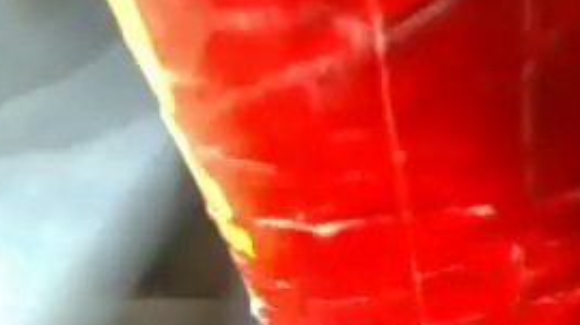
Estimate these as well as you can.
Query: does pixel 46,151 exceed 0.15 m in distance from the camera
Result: Yes.
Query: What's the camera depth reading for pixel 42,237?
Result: 0.22 m.
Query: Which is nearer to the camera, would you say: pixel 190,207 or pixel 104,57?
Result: Pixel 190,207.
